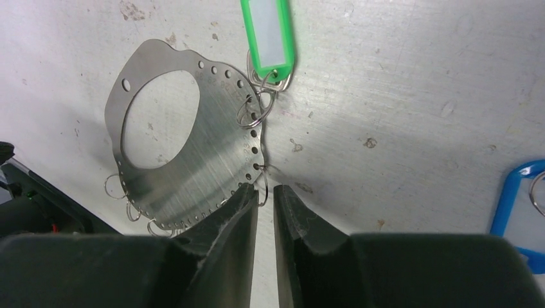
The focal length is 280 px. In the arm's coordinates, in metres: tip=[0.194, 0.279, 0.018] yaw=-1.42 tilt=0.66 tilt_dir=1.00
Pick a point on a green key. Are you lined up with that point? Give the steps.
Green key: pixel (267, 33)
Spot straight below the gripper: (276, 176)
Gap right in the image ≈ -0.004 m
Gap up in the image ≈ 0.075 m
Image right, in the arm's axes = (cos(yaw), sin(yaw)) = (cos(-1.42), sin(-1.42)) = (0.150, -0.989)
Image up, in the arm's axes = (-sin(yaw), cos(yaw)) = (0.989, 0.150)
Move = gap right × image right + gap up × image up = -0.004 × (0.150, -0.989) + 0.075 × (0.989, 0.150) = (0.074, 0.015) m
Target = tip + move = (0.194, 0.279) + (0.074, 0.015) = (0.268, 0.294) m
Length of the move = √(0.074² + 0.015²) = 0.076 m
Lined up (within 0.02 m)? 0.076 ≥ 0.02, so no
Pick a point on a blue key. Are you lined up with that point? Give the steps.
Blue key: pixel (515, 212)
Spot straight below the gripper: (276, 176)
Gap right in the image ≈ 0.105 m
Gap up in the image ≈ 0.015 m, after correcting for the viewing angle (in raw pixels, the point is below the landing spot)
Image right, in the arm's axes = (cos(yaw), sin(yaw)) = (cos(-1.42), sin(-1.42)) = (0.150, -0.989)
Image up, in the arm's axes = (-sin(yaw), cos(yaw)) = (0.989, 0.150)
Move = gap right × image right + gap up × image up = 0.105 × (0.150, -0.989) + 0.015 × (0.989, 0.150) = (0.031, -0.102) m
Target = tip + move = (0.194, 0.279) + (0.031, -0.102) = (0.225, 0.177) m
Length of the move = √(0.031² + (-0.102)²) = 0.107 m
Lined up (within 0.02 m)? 0.107 ≥ 0.02, so no
